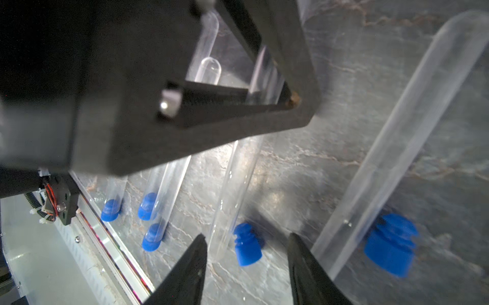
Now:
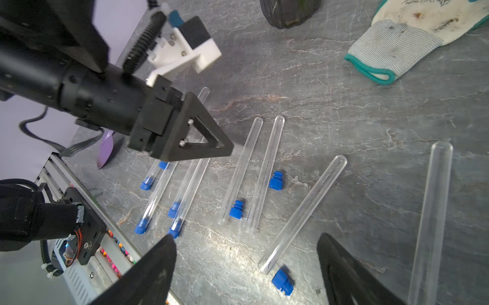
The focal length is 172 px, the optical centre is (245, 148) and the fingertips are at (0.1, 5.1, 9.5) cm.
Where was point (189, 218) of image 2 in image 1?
[175, 222]
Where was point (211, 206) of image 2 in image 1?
[210, 218]
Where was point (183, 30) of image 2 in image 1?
out of view
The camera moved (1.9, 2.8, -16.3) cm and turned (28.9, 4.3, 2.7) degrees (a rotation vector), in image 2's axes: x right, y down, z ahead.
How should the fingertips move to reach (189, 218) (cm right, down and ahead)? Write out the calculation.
Same point in image 1: (175, 222)
Lens distortion: small
Corrected for the turn = (175, 222) rotated by (-28.9, -4.3, -2.7) degrees = (126, 385)
Shift in y = 385 − 218 = 167 px
Pixels from centre = 385 − 148 = 237 px
Depth = (focal length × move down − pixels from centre × move ahead) ÷ shift = (172 × 2.8 − 237 × (-16.3)) ÷ 167 = (481.6 − (-3863.1)) ÷ 167 = 4344.7 ÷ 167 = 26.0 cm
Right of the camera ≈ -8.5 cm
Down from the camera ≈ 9.9 cm
From the fingertips = (right, down, depth) − fingertips = (-8.5, 9.9, 26.0) − (0.1, 5.1, 9.5) = (-8.6, 4.8, 16.5) cm
Between the fingers? no
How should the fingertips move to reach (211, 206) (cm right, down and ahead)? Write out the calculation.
Same point in image 1: (210, 218)
Lens distortion: small
Corrected for the turn = (210, 218) rotated by (-28.9, -4.3, -2.7) degrees = (183, 368)
Shift in y = 368 − 206 = 162 px
Pixels from centre = 368 − 148 = 220 px
Depth = (focal length × move down − pixels from centre × move ahead) ÷ shift = (172 × 2.8 − 220 × (-16.3)) ÷ 162 = (481.6 − (-3586)) ÷ 162 = 4067.6 ÷ 162 = 25.1 cm
Right of the camera ≈ -4.9 cm
Down from the camera ≈ 8.0 cm
From the fingertips = (right, down, depth) − fingertips = (-4.9, 8.0, 25.1) − (0.1, 5.1, 9.5) = (-5.0, 2.9, 15.6) cm
Between the fingers? no
